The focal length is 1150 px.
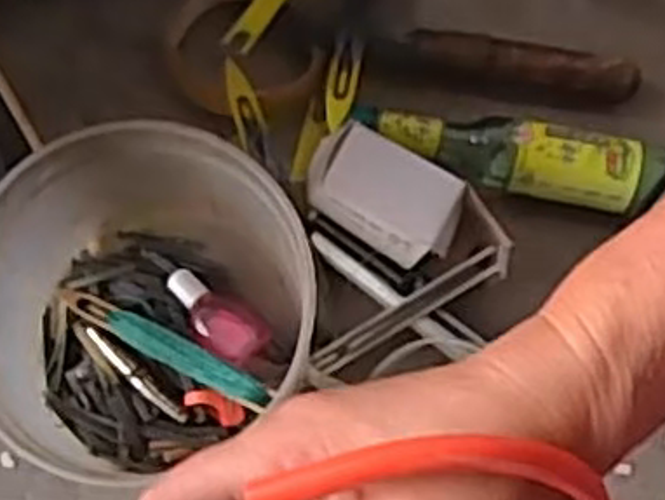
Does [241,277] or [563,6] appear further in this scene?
[563,6]

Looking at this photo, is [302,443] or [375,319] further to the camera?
[375,319]

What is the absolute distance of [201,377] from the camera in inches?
21.93

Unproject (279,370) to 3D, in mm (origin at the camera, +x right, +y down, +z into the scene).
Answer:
(-27, 62, 592)

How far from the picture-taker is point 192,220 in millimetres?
616

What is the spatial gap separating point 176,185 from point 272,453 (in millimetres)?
304

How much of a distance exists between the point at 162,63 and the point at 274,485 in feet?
1.411

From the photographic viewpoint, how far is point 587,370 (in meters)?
0.293

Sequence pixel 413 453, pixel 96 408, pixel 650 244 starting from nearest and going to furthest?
pixel 413 453, pixel 650 244, pixel 96 408

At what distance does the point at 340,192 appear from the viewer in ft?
1.934

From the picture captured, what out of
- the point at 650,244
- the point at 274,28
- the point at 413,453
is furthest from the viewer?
the point at 274,28

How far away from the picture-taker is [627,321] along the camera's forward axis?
297mm

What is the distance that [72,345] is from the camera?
595 mm

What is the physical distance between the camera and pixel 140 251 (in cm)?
61.0

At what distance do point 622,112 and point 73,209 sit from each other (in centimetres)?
31.5

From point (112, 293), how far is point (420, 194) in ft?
0.552

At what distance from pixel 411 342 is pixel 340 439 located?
0.317 metres

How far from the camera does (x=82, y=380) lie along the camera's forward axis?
23.07 inches

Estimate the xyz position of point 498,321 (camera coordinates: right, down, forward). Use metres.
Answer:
(0.089, 0.039, 0.623)

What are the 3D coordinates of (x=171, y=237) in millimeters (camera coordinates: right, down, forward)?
(-87, -7, 618)

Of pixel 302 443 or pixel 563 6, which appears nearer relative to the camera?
pixel 302 443

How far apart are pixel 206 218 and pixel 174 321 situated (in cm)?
6.0

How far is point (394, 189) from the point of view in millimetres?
589
